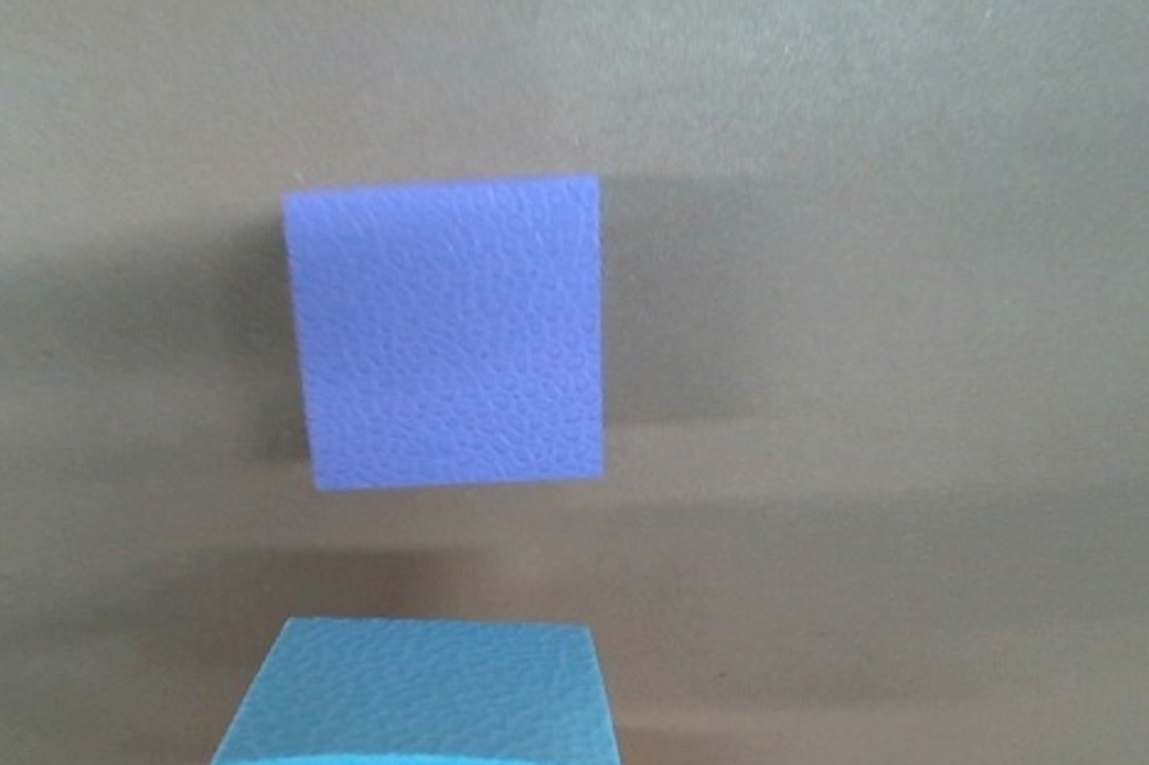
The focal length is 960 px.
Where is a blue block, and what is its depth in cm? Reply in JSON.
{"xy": [446, 301], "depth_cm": 17.9}
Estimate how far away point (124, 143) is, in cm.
23.0
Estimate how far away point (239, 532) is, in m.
0.267
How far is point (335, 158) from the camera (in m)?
0.230
